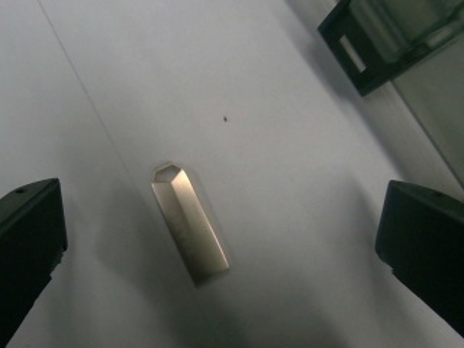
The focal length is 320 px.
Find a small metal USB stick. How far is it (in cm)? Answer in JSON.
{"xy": [190, 222], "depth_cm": 10.4}
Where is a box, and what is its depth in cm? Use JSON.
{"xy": [392, 44], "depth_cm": 8.0}
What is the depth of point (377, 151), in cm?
10.2
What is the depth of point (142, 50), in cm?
11.1
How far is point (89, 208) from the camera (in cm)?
10.7
